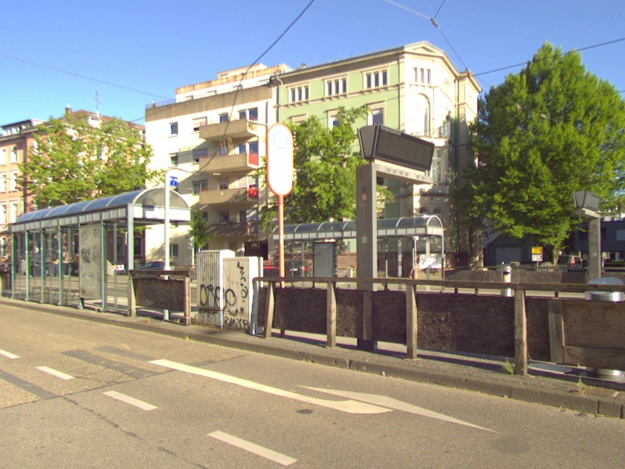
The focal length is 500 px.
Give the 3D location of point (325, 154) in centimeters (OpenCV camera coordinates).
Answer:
(86, -500, 3217)

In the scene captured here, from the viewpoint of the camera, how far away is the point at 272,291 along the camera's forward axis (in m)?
8.36

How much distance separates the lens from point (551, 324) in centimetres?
525

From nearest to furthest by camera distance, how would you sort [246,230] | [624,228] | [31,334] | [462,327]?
[462,327] → [31,334] → [246,230] → [624,228]

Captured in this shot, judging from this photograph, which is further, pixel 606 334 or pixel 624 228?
pixel 624 228

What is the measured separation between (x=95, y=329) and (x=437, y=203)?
27.6 meters

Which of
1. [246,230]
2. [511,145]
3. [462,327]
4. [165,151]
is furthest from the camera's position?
[165,151]

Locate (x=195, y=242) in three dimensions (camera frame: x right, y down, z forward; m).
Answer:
(-9.09, 0.66, 39.05)

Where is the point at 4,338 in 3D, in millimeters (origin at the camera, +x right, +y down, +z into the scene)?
(-5807, 1918, 9575)

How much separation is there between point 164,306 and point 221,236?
103ft

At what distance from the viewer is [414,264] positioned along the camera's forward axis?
20.0 m

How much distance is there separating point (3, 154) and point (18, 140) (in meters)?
4.38

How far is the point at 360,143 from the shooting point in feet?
24.0

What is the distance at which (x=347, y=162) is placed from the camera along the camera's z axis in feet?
113

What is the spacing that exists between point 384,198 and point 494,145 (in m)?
8.28

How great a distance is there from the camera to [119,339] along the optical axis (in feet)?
30.5

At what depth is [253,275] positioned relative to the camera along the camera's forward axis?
8.80m

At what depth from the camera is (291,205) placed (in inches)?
1581

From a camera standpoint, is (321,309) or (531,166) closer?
(321,309)

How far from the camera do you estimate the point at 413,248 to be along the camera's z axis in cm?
2008

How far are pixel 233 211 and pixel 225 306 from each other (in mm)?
34436

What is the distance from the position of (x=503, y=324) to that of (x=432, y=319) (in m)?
0.93

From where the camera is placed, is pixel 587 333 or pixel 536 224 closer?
pixel 587 333
